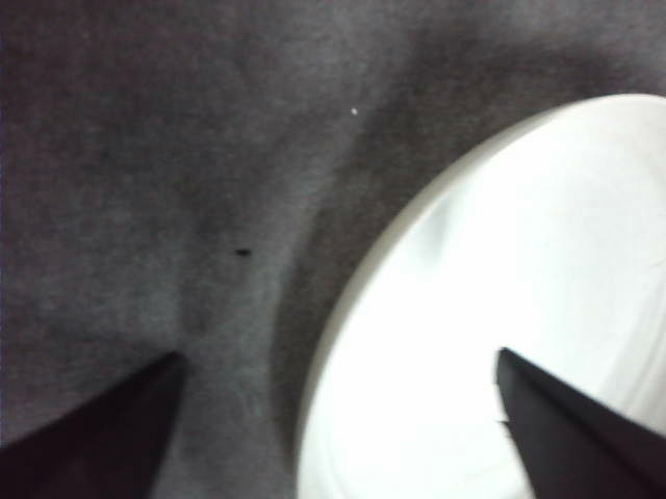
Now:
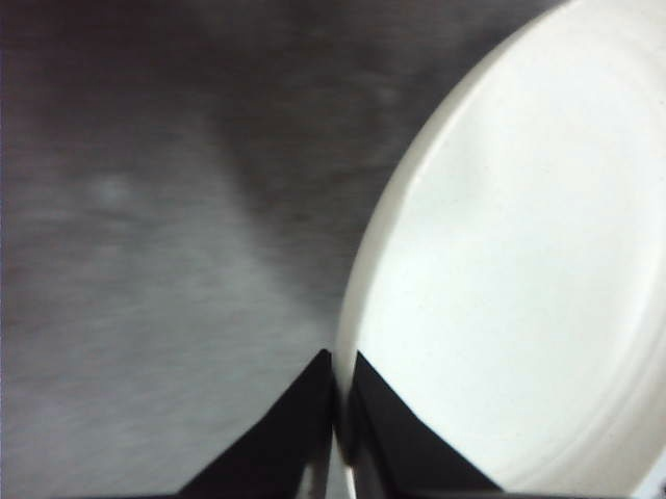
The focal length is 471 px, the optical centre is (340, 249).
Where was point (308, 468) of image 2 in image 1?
on the gripper
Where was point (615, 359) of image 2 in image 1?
out of view
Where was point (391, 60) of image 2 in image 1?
out of view
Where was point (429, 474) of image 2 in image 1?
on the gripper
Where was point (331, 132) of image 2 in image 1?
out of view
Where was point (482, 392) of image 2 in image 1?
out of view
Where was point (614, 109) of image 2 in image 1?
out of view
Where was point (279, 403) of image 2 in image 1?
on the gripper
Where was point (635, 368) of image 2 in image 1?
out of view
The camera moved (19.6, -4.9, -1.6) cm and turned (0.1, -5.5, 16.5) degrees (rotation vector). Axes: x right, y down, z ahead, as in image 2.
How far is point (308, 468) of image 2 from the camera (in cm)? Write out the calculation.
In image 1: it moves with the camera, so can't triangulate
Estimated depth ≈ 8.3 cm
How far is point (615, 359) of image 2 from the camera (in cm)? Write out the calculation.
In image 1: out of view, so can't triangulate
Estimated depth ≈ 19.3 cm
